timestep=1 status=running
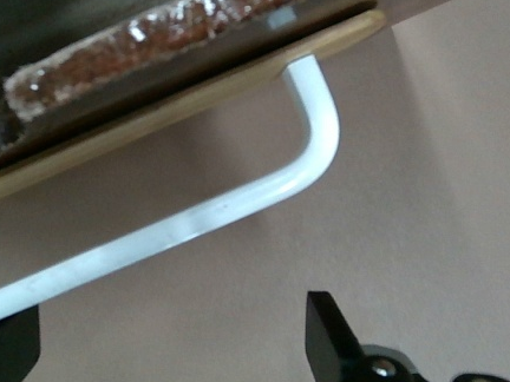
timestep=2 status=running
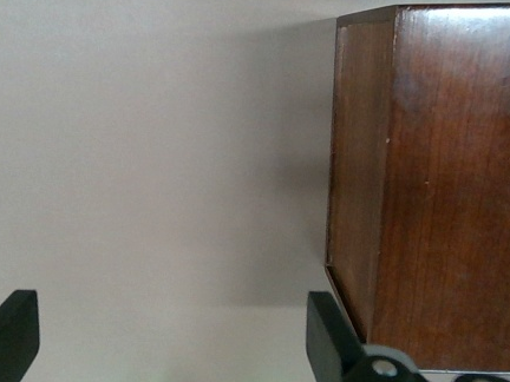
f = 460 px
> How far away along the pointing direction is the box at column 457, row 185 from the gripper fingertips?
237 millimetres
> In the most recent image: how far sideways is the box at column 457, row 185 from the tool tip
Right 235 millimetres
